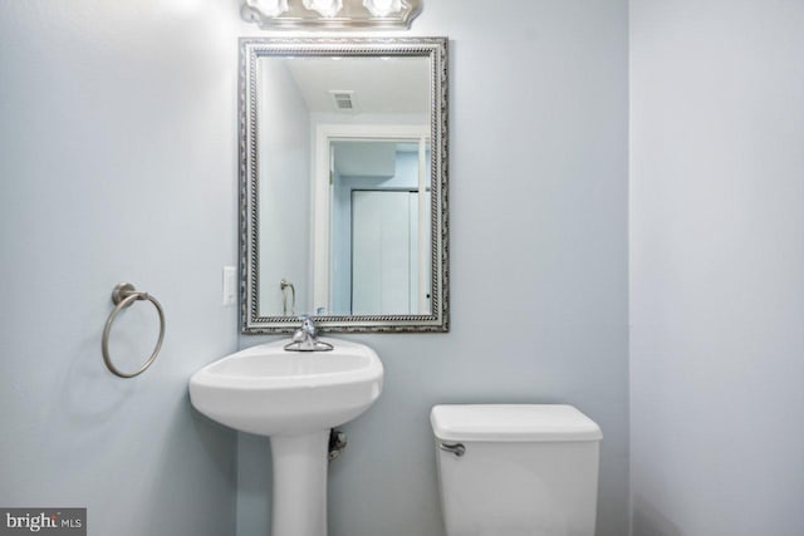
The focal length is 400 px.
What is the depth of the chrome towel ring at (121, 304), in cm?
75.0
